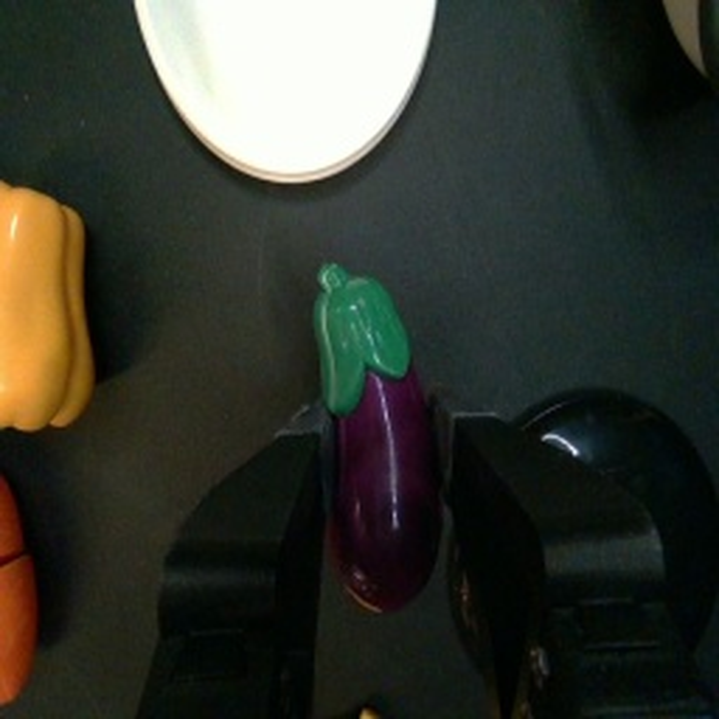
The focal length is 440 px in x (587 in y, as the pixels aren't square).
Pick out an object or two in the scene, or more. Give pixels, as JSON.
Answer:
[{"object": "black worktop", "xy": [169, 310]}]

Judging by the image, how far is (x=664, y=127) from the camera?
0.180 metres

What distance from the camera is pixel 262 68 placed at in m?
0.170

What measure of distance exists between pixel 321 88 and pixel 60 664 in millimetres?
222

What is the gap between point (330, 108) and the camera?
6.73 inches

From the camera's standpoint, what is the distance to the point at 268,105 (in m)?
0.171

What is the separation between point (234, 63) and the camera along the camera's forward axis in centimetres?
16.9

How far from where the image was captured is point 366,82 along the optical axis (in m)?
0.170

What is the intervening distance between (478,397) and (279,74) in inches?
5.00

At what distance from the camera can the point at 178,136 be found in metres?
0.176

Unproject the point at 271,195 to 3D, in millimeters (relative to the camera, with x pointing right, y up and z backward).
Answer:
(-37, 49, -179)

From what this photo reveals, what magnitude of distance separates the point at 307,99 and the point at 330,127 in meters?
0.012

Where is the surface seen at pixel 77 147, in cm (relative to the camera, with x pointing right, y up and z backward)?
(-11.5, 6.3, -17.6)

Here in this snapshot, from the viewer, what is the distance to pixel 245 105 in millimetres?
170

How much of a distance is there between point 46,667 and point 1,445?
0.259ft
